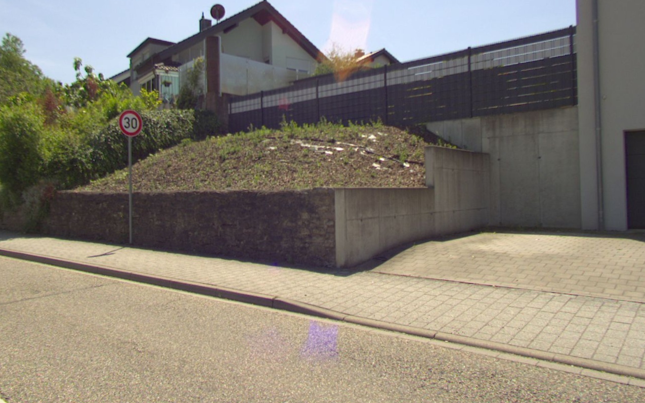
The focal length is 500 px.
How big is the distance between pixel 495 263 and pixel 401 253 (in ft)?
5.04

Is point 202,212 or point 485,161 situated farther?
point 485,161

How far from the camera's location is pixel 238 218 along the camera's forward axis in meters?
9.30

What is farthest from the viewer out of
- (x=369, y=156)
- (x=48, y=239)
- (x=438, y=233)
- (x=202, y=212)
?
(x=48, y=239)

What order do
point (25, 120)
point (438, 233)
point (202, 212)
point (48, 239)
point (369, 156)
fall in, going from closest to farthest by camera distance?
point (202, 212)
point (438, 233)
point (369, 156)
point (48, 239)
point (25, 120)

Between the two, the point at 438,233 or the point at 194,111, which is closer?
the point at 438,233

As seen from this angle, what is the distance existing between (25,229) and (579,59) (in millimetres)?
15273

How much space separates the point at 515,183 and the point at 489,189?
62 cm

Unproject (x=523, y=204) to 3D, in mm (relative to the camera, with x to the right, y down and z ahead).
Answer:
(4858, 50, 12874)

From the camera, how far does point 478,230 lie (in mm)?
11824

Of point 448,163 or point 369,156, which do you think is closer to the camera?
point 448,163

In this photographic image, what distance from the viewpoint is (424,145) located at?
12.9 m

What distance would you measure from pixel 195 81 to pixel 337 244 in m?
13.7

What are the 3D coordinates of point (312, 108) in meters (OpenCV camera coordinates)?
(-0.35, -3.00, 16.67)

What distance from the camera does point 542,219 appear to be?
41.4ft

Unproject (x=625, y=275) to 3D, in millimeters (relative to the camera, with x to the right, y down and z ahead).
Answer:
(3733, 890, 6722)

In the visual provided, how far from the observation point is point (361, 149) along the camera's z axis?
12.2 meters

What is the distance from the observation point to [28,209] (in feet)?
46.1

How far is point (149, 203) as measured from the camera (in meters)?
10.9

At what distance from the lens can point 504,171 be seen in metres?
13.1

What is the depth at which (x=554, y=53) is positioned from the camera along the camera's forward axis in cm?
1249

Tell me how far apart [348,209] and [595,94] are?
7.28 m

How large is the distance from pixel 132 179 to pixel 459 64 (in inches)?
372
